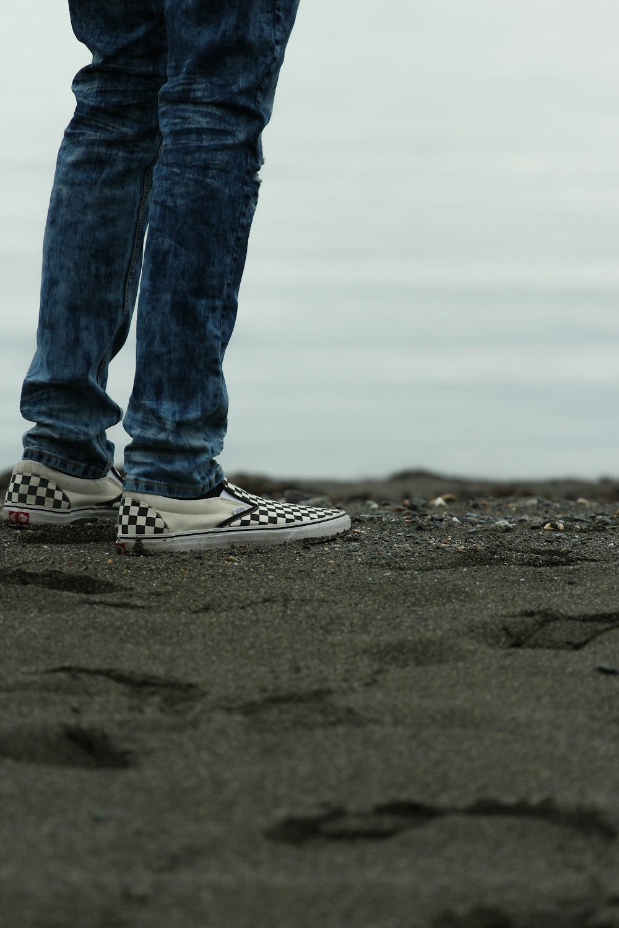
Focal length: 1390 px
Tell me by how much point column 202, row 172 is farther from the camera than point column 179, row 733. The depth of point column 202, row 172 minus the depth of point column 179, row 733 comes out to 0.44 metres.
How far is the checkered slip-on shoe at pixel column 218, row 521 from me, looking through this camera? The camera sees the checkered slip-on shoe at pixel column 218, row 521 at a depth of 1.66 metres.
For the white rubber sole at pixel column 231, row 537 and point column 15, row 767, which is farther from the camera? Of the white rubber sole at pixel column 231, row 537 and point column 15, row 767, the more distant from the viewpoint is the white rubber sole at pixel column 231, row 537.
Judging from the image, how far is the checkered slip-on shoe at pixel column 218, row 521 from the white rubber sole at pixel column 231, row 537? The Euclidean distance from the checkered slip-on shoe at pixel column 218, row 521 to the white rubber sole at pixel column 231, row 537 measures 0.03 metres.
How far does the camera sit from point column 536, row 730? Point column 536, row 730 has a depth from the camera of 1.14 metres.
dist point column 15, row 767 to point column 179, row 733? A string stretched from point column 15, row 767 to point column 179, row 733 would measure 0.13 metres.
